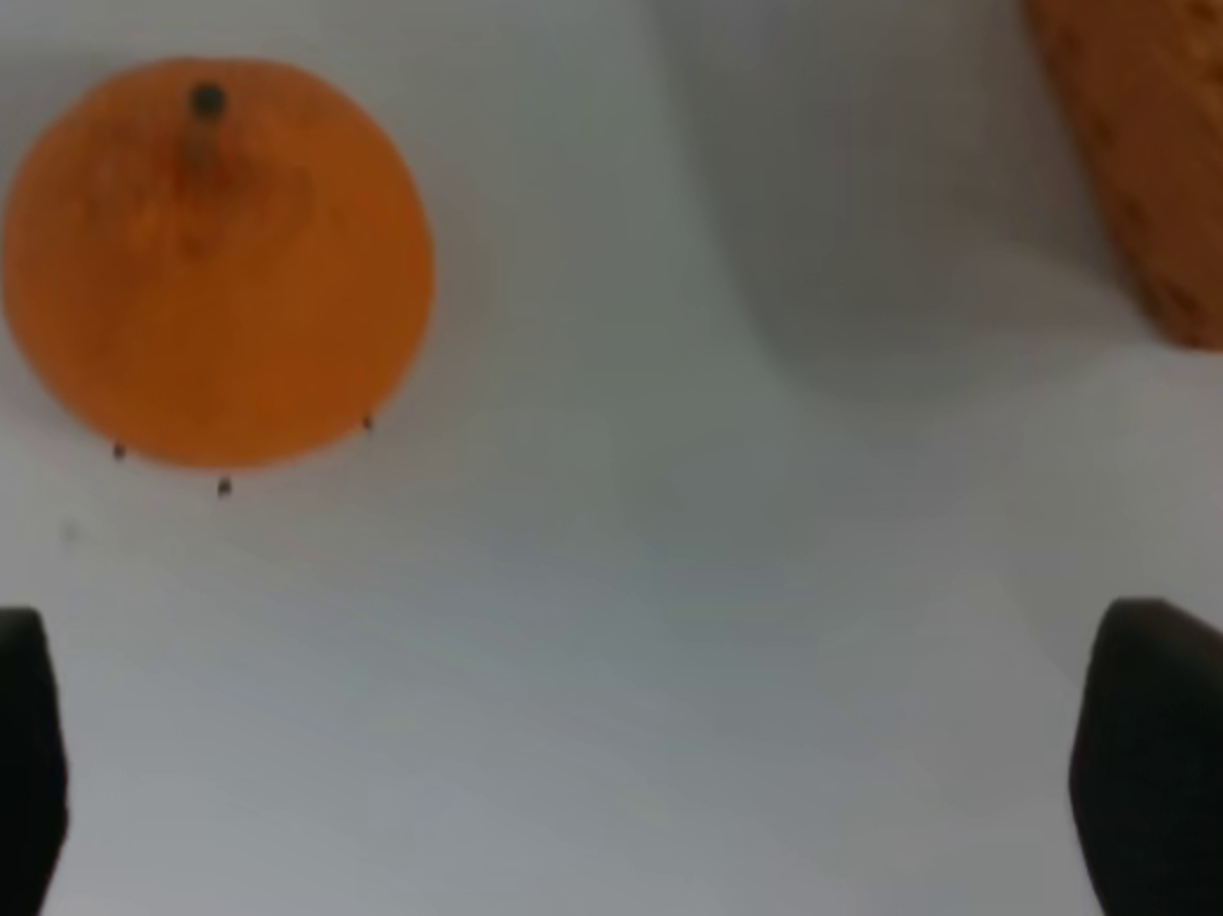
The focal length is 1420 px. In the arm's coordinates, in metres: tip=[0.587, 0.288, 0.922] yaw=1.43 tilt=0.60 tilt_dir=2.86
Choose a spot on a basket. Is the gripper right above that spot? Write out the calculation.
Basket: at (1163, 73)
Where the gripper would land: (463, 666)
Error right in the picture ≈ 0.121 m
Error up in the picture ≈ 0.105 m
Picture right, in the arm's axes = (cos(yaw), sin(yaw)) = (cos(1.43), sin(1.43)) = (0.140, 0.990)
Picture up, in the arm's axes = (-sin(yaw), cos(yaw)) = (-0.990, 0.140)
Move = error right × picture right + error up × picture up = 0.121 × (0.140, 0.990) + 0.105 × (-0.990, 0.140) = (-0.087, 0.134) m
Goal = tip + move = (0.587, 0.288) + (-0.087, 0.134) = (0.500, 0.422) m
Length of the move = √((-0.087)² + 0.134²) = 0.160 m
Lined up (within 0.02 m)? 0.160 ≥ 0.02, so no
